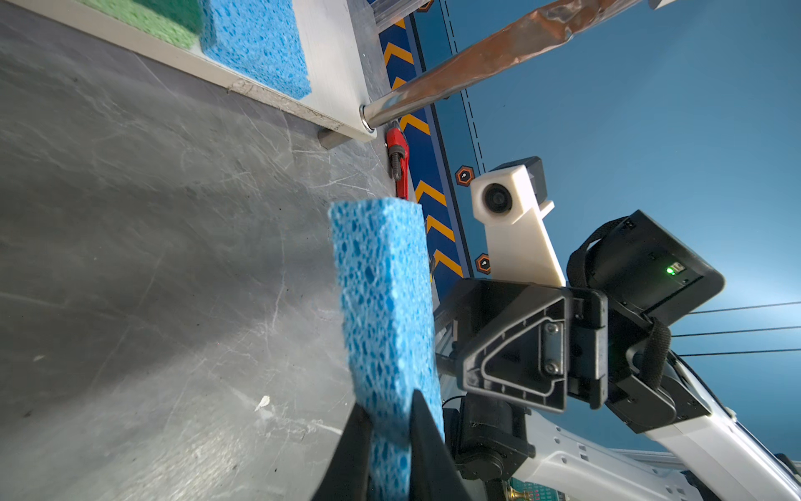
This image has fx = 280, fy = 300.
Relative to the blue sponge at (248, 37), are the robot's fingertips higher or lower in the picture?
Lower.
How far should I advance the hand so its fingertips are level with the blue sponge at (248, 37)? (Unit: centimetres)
15.0
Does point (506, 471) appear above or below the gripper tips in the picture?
Below.
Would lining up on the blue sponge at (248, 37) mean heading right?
No.
